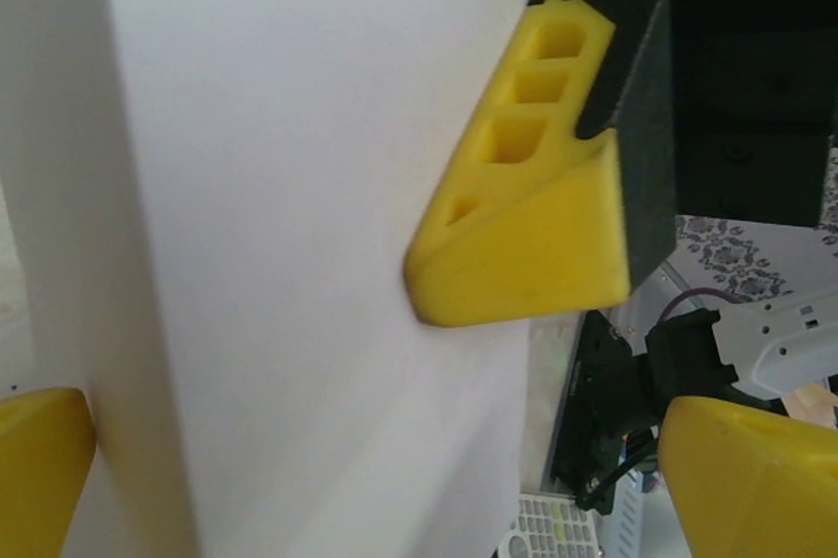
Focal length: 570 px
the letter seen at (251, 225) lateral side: left
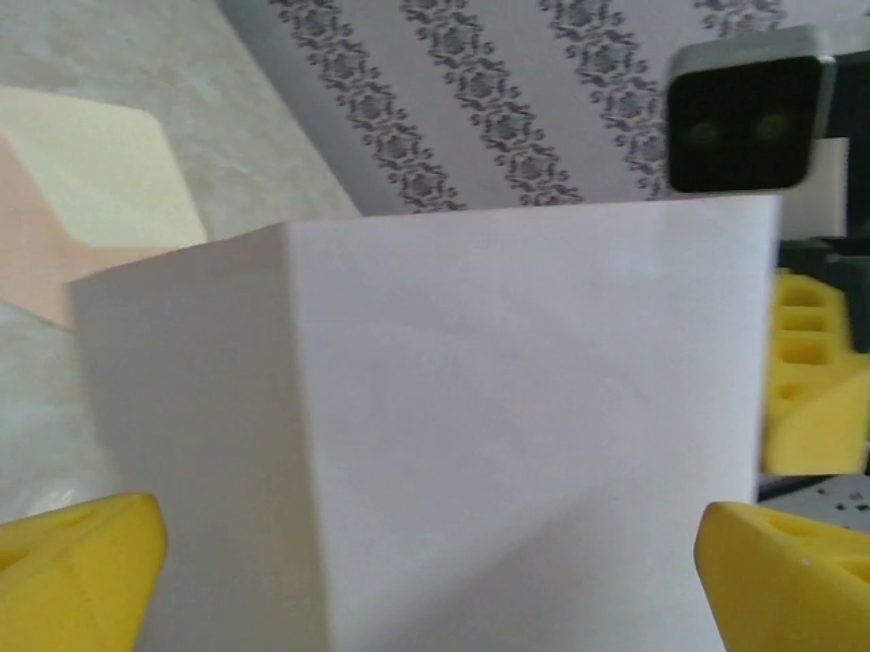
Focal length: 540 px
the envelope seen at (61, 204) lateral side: left
